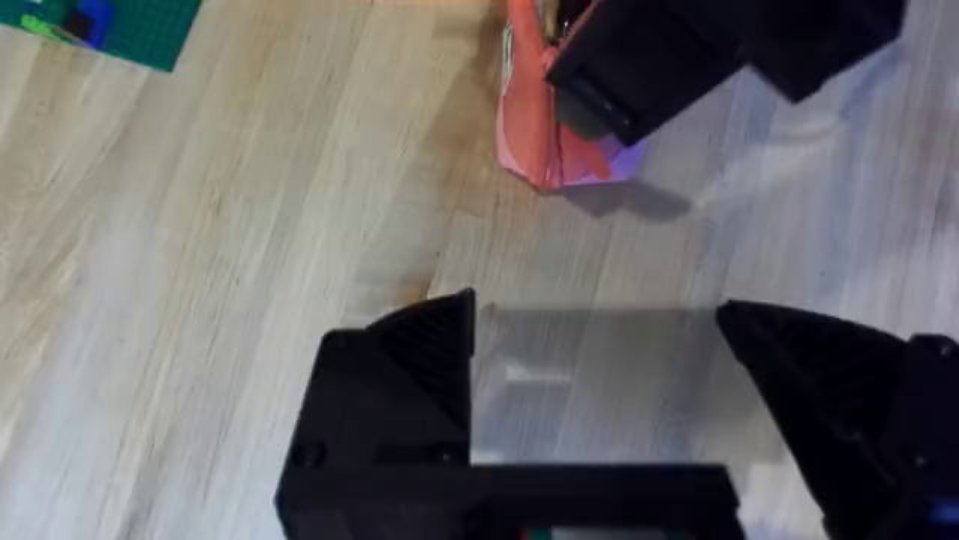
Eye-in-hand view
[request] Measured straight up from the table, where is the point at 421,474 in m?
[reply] 0.222
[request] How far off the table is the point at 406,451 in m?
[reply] 0.212
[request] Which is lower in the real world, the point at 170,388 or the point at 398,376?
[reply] point at 170,388
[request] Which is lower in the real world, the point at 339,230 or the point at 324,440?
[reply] point at 339,230
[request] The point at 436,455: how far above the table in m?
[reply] 0.212
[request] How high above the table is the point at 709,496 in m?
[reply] 0.224
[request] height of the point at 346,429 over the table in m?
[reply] 0.210
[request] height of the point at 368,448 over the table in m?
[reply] 0.213
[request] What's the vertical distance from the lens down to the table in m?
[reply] 0.307
